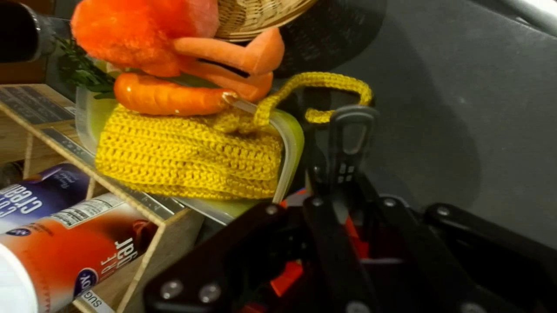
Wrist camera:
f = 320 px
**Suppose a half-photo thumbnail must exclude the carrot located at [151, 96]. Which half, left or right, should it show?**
right

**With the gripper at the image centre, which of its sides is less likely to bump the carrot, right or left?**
right

